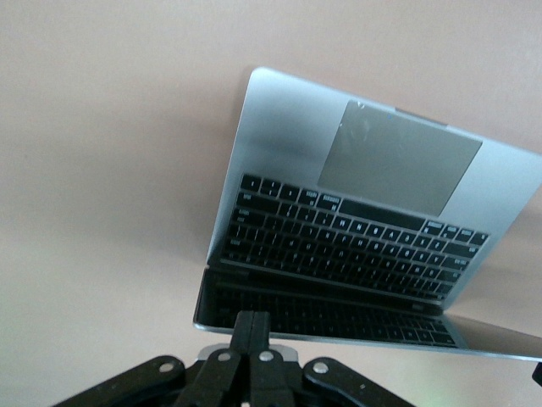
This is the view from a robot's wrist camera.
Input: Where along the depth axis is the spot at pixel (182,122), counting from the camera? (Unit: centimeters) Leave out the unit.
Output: 29
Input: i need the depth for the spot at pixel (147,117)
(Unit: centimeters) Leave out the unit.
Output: 28
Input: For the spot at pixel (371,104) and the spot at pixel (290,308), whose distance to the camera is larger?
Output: spot at pixel (290,308)
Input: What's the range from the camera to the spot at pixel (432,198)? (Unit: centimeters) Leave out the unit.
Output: 33
